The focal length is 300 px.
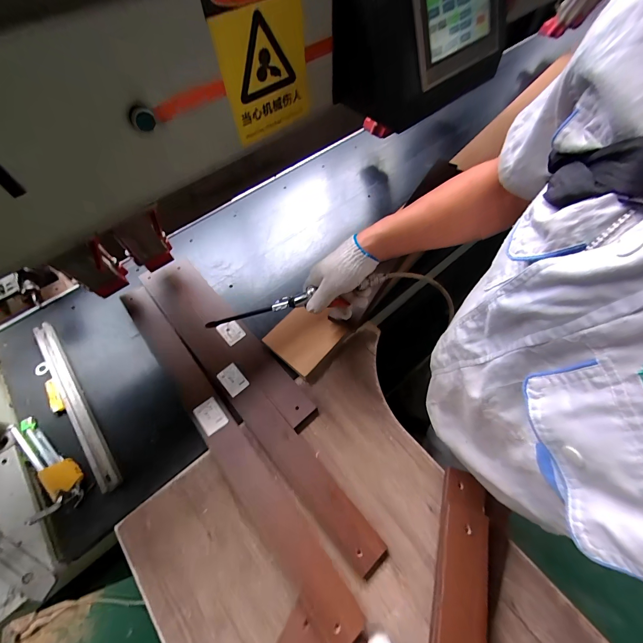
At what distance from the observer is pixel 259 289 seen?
28.50 inches

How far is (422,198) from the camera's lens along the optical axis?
0.439 metres

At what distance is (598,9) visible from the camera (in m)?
1.087

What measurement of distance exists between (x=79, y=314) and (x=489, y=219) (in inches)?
34.16

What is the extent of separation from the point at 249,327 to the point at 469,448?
1.509ft

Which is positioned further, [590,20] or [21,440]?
[590,20]

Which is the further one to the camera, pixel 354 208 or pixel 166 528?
pixel 354 208

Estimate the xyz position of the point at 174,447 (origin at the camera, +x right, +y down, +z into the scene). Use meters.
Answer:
(-0.268, 0.231, 0.552)

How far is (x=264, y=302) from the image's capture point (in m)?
0.707

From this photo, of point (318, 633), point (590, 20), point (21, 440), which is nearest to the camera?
point (318, 633)

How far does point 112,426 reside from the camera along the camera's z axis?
58.4 cm

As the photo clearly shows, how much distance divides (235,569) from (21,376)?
58.8 cm

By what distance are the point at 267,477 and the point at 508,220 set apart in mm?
553

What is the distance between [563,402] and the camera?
0.700ft

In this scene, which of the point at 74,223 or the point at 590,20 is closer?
the point at 74,223

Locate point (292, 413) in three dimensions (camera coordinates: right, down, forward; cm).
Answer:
(-5.5, 17.3, 56.7)

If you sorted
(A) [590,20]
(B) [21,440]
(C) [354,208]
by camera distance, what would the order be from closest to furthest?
(B) [21,440] < (C) [354,208] < (A) [590,20]

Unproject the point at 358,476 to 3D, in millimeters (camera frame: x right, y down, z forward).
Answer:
(64, 269, 526)

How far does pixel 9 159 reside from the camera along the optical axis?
0.398 metres

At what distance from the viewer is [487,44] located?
50.3cm

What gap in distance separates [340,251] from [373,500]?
16.19 inches

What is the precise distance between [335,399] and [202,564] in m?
0.334

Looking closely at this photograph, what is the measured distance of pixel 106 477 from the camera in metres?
0.528
